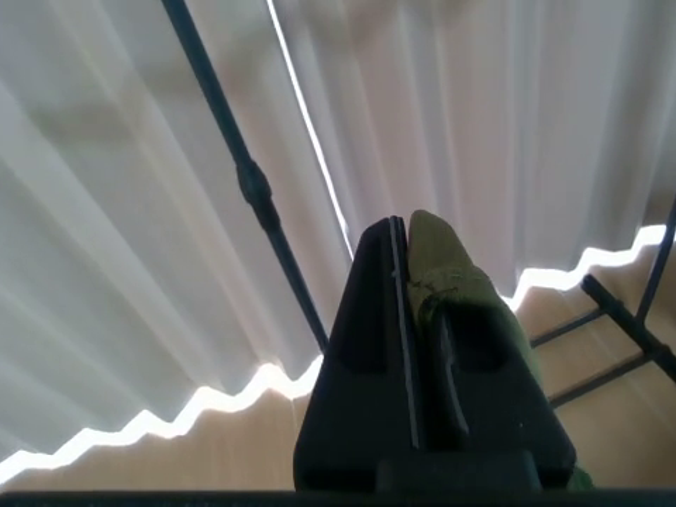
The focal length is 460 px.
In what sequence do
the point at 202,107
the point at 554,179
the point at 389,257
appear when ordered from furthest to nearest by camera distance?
the point at 554,179 → the point at 202,107 → the point at 389,257

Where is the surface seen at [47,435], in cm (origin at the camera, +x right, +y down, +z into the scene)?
(-80.7, 50.9, 132.4)

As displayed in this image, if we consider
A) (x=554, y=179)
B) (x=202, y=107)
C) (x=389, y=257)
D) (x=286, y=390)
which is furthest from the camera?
(x=286, y=390)

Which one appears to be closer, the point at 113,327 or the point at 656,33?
the point at 656,33

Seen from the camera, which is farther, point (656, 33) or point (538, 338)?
point (538, 338)

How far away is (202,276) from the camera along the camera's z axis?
41.38 inches

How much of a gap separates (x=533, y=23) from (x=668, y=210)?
2.336ft

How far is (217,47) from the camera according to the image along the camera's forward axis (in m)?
0.749

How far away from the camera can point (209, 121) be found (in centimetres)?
82.6

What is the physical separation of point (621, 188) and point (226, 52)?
37.96 inches

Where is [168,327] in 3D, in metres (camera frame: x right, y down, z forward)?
(-0.399, 0.175, 1.112)

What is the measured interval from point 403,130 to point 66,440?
127.0cm

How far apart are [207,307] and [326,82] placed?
0.594m

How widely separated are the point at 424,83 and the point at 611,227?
0.704m

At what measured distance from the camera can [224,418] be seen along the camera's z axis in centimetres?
129.4

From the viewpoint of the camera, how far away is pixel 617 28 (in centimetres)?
84.3

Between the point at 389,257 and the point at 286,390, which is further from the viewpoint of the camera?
the point at 286,390

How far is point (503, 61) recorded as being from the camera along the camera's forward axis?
0.852m

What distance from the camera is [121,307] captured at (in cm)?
106.2

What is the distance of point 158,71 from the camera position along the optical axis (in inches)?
29.79

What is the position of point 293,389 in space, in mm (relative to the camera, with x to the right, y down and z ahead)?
(-123, 382, 1299)

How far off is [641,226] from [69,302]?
1437mm

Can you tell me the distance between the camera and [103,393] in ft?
4.103
